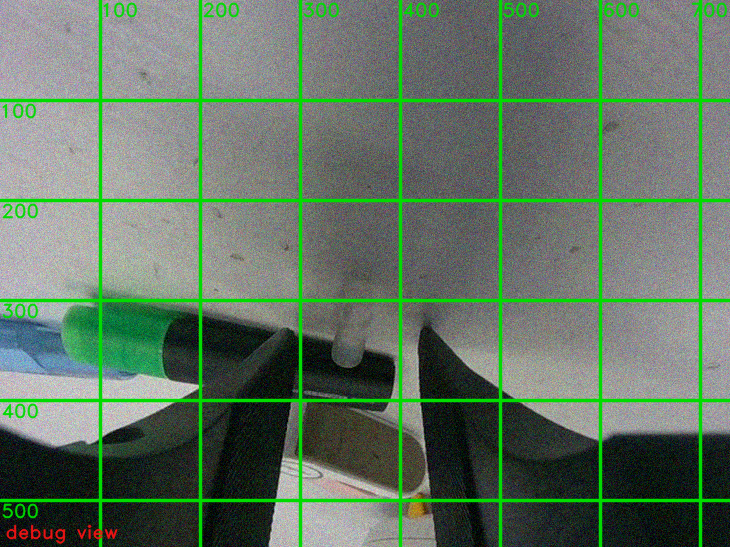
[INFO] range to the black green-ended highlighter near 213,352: 15.3 centimeters
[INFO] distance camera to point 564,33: 7.4 centimeters
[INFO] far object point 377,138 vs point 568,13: point 377,138
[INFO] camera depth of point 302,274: 13.4 centimeters
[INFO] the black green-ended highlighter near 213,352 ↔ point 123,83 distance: 8.4 centimeters
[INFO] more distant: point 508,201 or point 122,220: point 122,220
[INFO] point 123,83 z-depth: 9.5 centimeters
